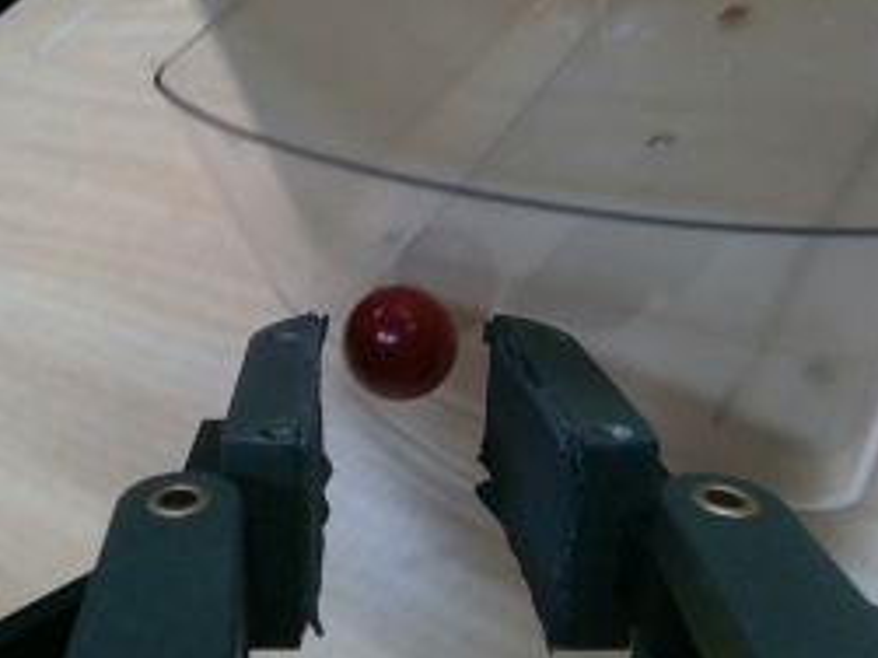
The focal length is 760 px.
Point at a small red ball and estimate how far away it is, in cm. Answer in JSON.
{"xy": [400, 327], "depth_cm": 12.0}
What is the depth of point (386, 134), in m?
0.24
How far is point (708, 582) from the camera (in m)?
0.06
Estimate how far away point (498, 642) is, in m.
0.14
